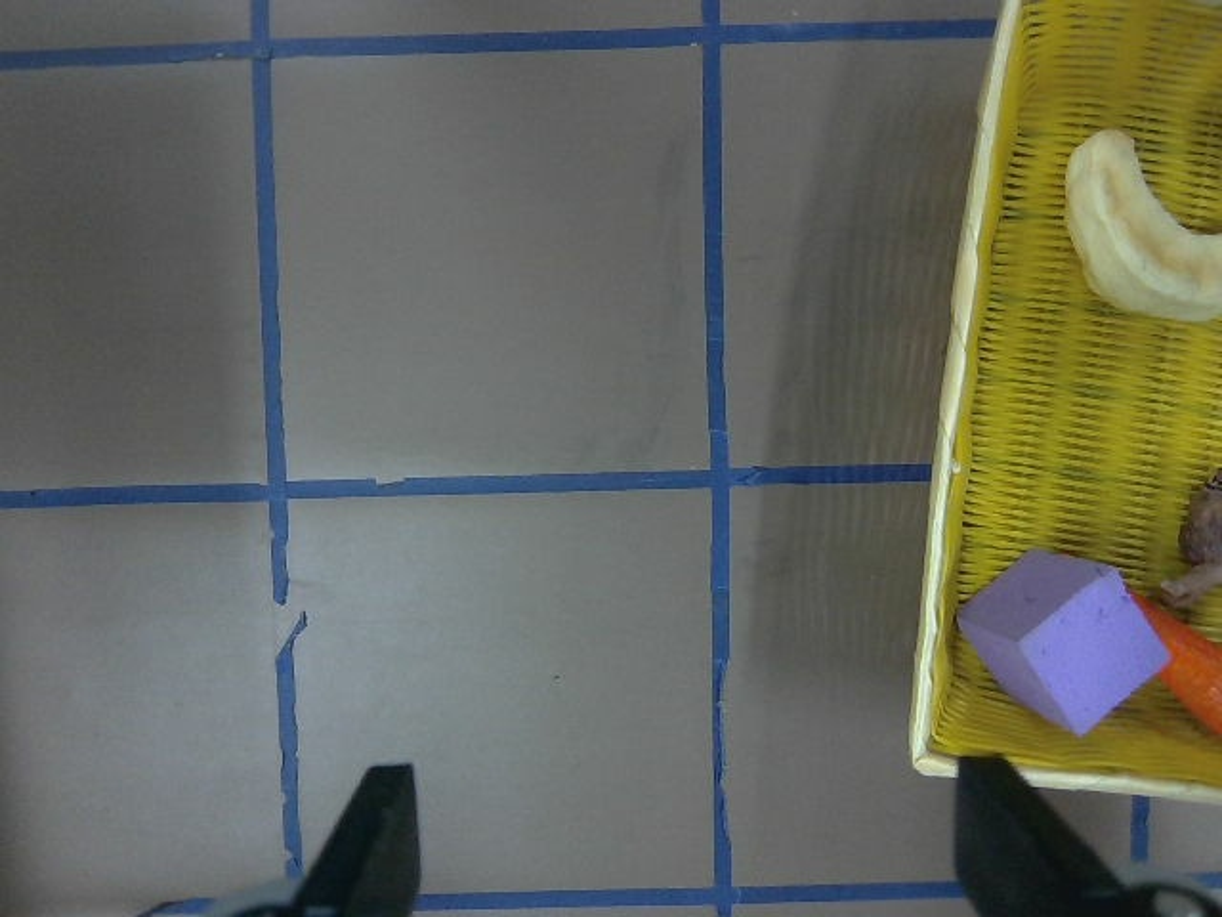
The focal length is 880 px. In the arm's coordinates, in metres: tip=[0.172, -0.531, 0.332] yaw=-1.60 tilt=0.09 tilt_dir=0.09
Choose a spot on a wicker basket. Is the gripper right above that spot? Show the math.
Wicker basket: pixel (1079, 434)
Spot straight below the gripper: (646, 562)
Gap right in the picture ≈ 0.237 m
Gap up in the picture ≈ 0.066 m
Picture right, in the arm's axes = (cos(yaw), sin(yaw)) = (cos(-1.60), sin(-1.60)) = (-0.029, -1.000)
Picture up, in the arm's axes = (-sin(yaw), cos(yaw)) = (1.000, -0.029)
Move = gap right * picture right + gap up * picture up = 0.237 * (-0.029, -1.000) + 0.066 * (1.000, -0.029) = (0.059, -0.239) m
Goal = tip + move = (0.172, -0.531) + (0.059, -0.239) = (0.231, -0.770) m
Length of the move = sqrt(0.059^2 + (-0.239)^2) = 0.246 m
Lined up (within 0.02 m)? 0.246 >= 0.02, so no
